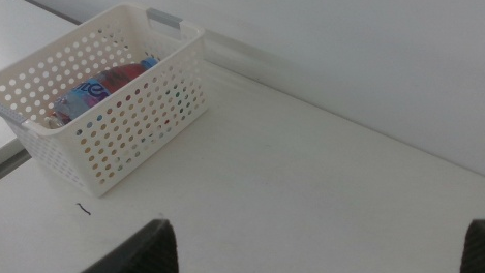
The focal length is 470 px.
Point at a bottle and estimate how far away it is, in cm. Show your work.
Location: (109, 82)
Opposite edges: (47, 121), (134, 63)
Size in pixels = √((134 − 47)² + (121 − 63)²) = 105 px
Physical size ≈ 16.2 cm
Distance from the camera = focal length × physical size / size in pixels = 470 × 16.2 / 105 = 72.5 cm
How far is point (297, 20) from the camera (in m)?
0.68
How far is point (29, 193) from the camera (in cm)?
67.1
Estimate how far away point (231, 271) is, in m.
0.57
